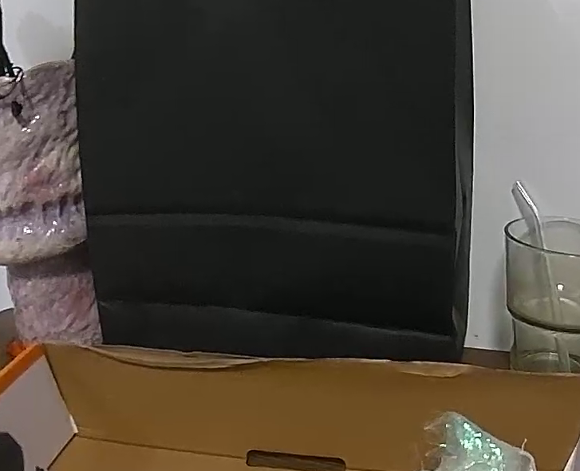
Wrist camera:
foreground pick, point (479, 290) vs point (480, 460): point (480, 460)
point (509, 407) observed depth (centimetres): 27.6
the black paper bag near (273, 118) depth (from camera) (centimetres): 34.0
